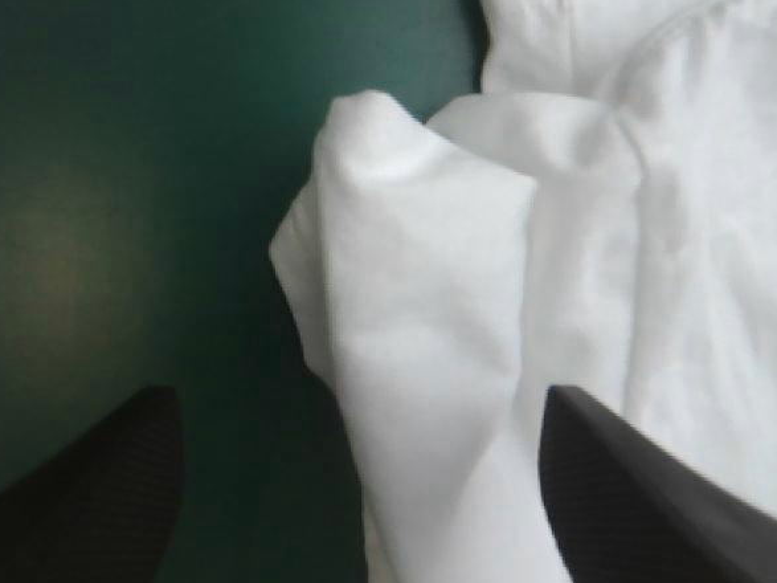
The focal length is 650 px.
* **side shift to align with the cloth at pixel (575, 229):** 2 in right.
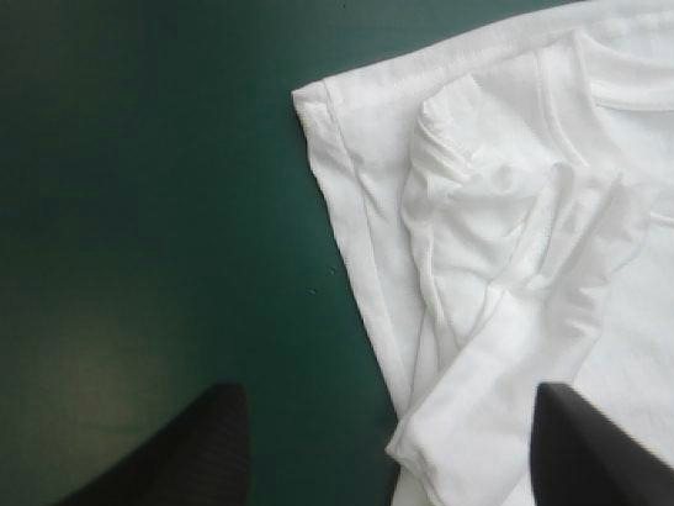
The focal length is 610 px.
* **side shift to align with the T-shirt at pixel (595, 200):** 4 in right.
